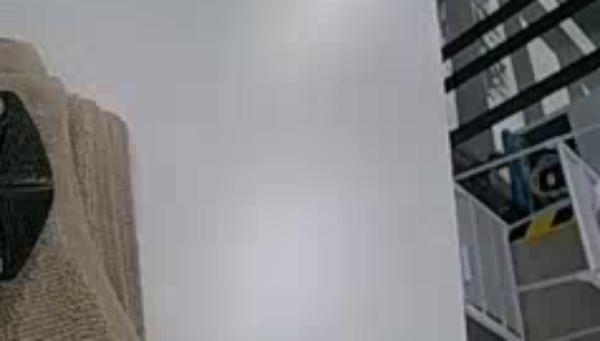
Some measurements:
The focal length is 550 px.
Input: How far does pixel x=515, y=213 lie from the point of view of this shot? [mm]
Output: 2505
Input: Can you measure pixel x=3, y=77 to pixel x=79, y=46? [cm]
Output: 6.5
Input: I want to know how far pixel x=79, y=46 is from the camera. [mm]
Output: 264
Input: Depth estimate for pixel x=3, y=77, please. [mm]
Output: 204
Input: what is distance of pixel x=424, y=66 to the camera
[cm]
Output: 56.1
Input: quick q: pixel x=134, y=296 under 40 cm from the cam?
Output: yes
